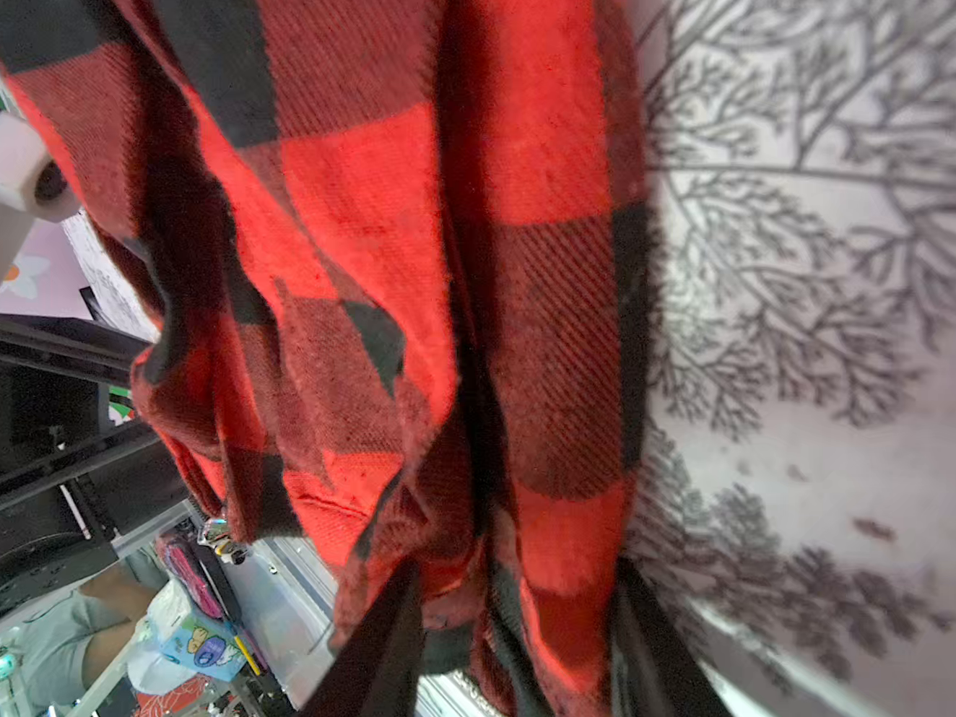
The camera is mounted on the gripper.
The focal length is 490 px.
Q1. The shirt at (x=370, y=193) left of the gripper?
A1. yep

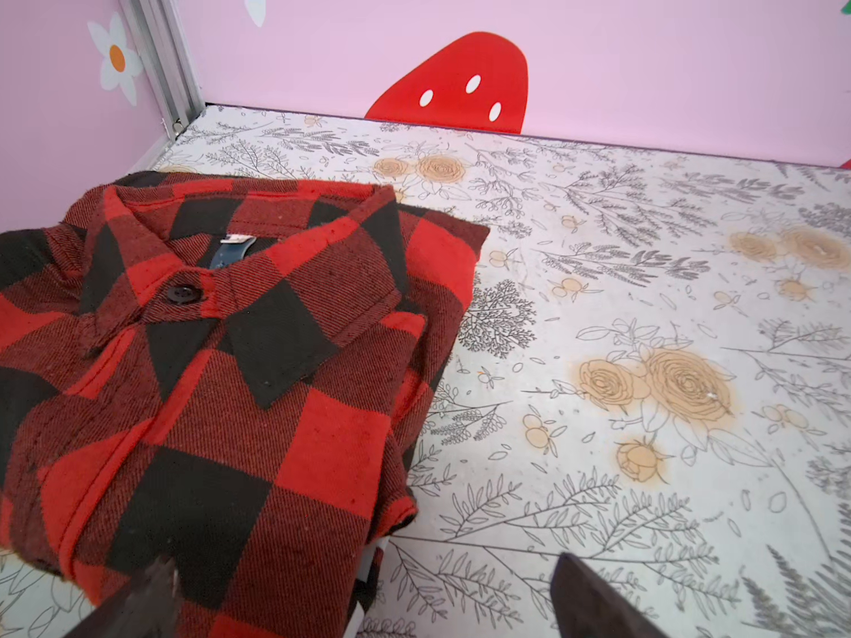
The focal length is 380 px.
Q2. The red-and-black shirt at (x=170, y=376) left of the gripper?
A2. yep

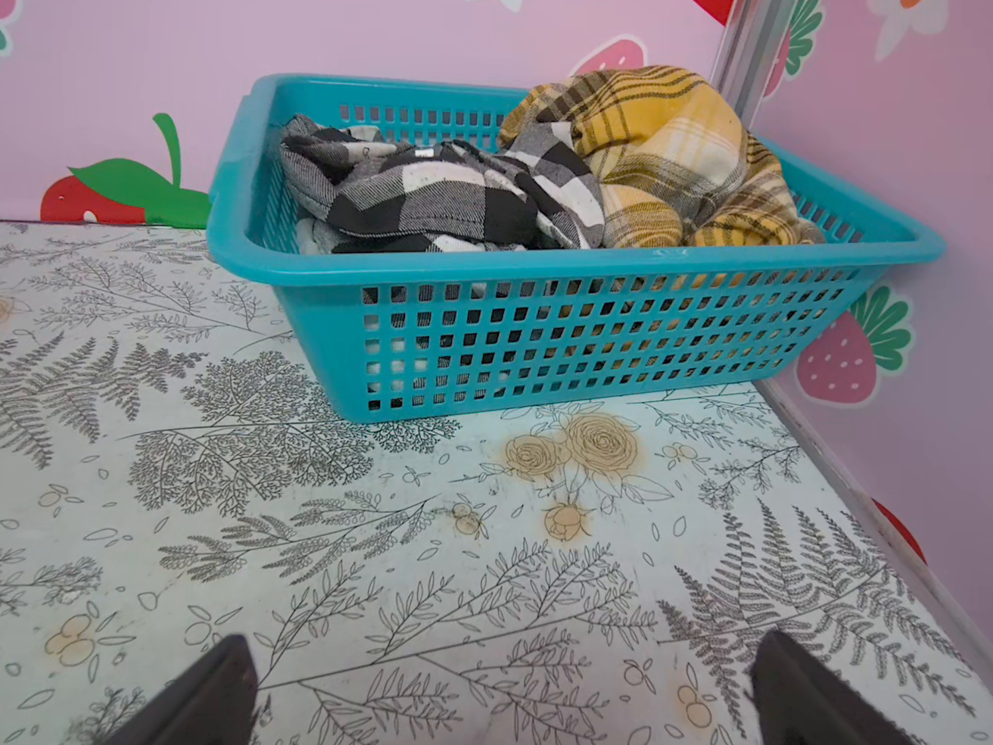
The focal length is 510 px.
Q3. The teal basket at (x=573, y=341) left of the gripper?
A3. nope

